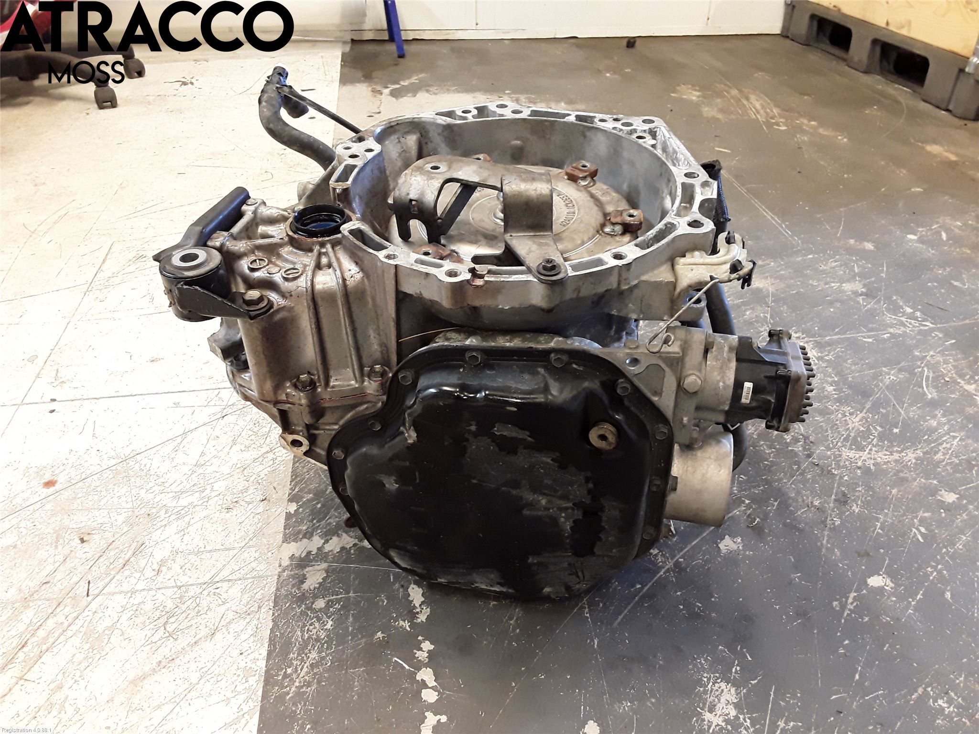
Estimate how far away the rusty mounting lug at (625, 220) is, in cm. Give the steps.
Edge pixels: (608, 219), (643, 219)
True size ≈ 3.7 cm
Size in pixels = 643 - 608 = 35 px
Focal length ≈ 790 px
Depth = focal length · true size / size in pixels = 790 · 3.7 / 35 = 83.5 cm
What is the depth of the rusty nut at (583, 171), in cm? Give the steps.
Edge pixels: (564, 171), (598, 171)
True size ≈ 3.9 cm
Size in pixels = 598 - 564 = 34 px
Depth = focal length · true size / size in pixels = 790 · 3.9 / 34 = 90.6 cm
